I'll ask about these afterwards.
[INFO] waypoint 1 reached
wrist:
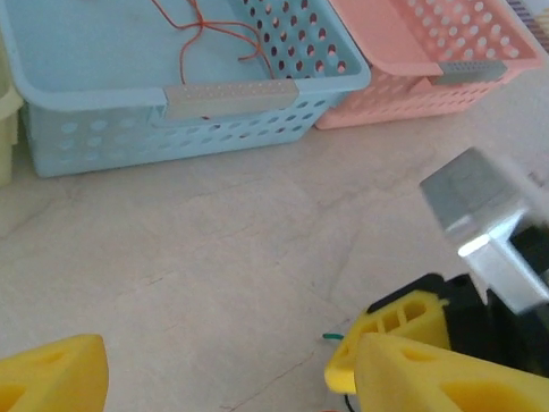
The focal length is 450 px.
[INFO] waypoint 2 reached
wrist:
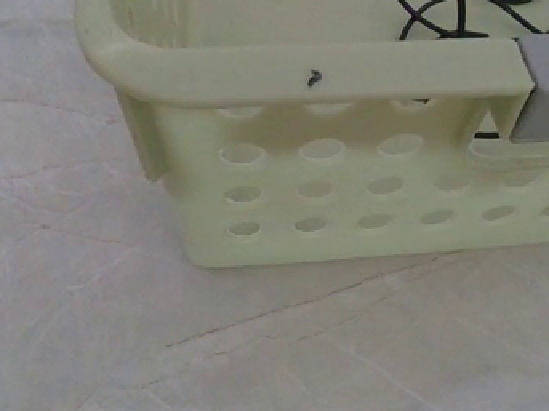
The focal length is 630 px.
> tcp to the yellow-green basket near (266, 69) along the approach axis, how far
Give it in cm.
1.7 centimeters.
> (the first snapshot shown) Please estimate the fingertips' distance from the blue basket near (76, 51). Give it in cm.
27.6 centimeters.
